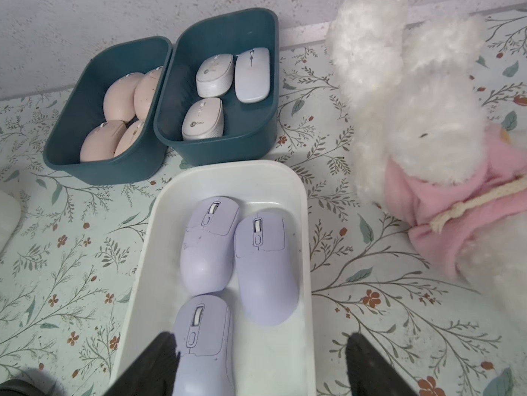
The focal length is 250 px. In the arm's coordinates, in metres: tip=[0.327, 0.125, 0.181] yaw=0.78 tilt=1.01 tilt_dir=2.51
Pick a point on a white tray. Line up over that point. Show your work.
White tray: at (275, 376)
Going straight down, the gripper lands at: (304, 357)
Offset right in the image ~ -0.028 m
Offset up in the image ~ -0.014 m
Image right, in the arm's axes = (cos(yaw), sin(yaw)) = (cos(0.78), sin(0.78)) = (0.711, 0.703)
Image up, in the arm's axes = (-sin(yaw), cos(yaw)) = (-0.703, 0.711)
Move = offset right * image right + offset up * image up = -0.028 * (0.711, 0.703) + (-0.014) * (-0.703, 0.711) = (-0.010, -0.030) m
New position = tip + move = (0.327, 0.125) + (-0.010, -0.030) = (0.317, 0.095) m
Distance to move = sqrt((-0.010)**2 + (-0.030)**2) = 0.032 m
Lined up before the move (within 0.02 m)? 0.032 >= 0.02, so no
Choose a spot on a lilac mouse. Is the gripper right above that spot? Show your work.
Lilac mouse: at (202, 393)
Going straight down, the gripper lands at: (304, 357)
Offset right in the image ~ -0.083 m
Offset up in the image ~ -0.025 m
Image right, in the arm's axes = (cos(yaw), sin(yaw)) = (cos(0.78), sin(0.78)) = (0.711, 0.703)
Image up, in the arm's axes = (-sin(yaw), cos(yaw)) = (-0.703, 0.711)
Move = offset right * image right + offset up * image up = -0.083 * (0.711, 0.703) + (-0.025) * (-0.703, 0.711) = (-0.041, -0.076) m
New position = tip + move = (0.327, 0.125) + (-0.041, -0.076) = (0.286, 0.049) m
Distance to move = sqrt((-0.041)**2 + (-0.076)**2) = 0.086 m
Lined up (within 0.02 m)? 0.086 >= 0.02, so no
